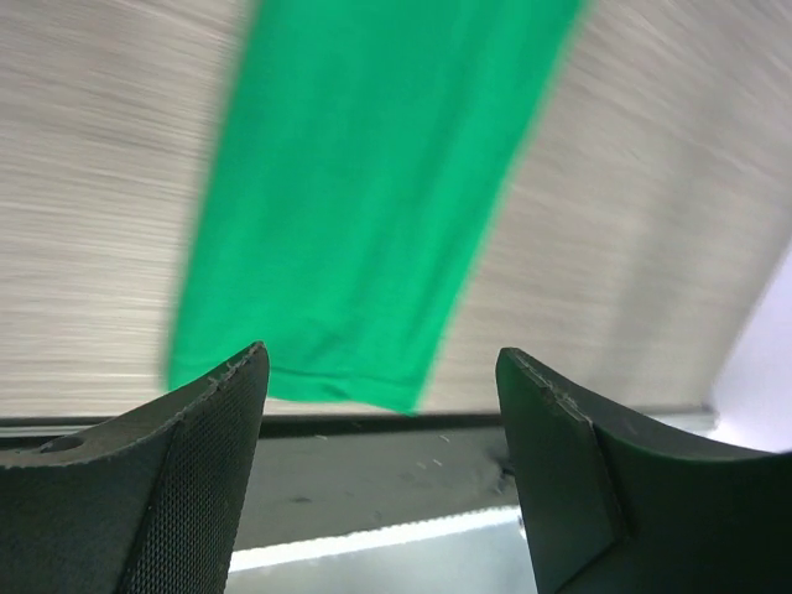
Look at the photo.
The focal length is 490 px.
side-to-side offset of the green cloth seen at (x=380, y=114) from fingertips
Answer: Left: 5mm
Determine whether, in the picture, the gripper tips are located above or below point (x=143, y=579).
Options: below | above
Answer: above
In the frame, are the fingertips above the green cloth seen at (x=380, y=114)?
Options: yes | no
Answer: no
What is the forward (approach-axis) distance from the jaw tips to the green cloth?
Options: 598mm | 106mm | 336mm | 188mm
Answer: 188mm
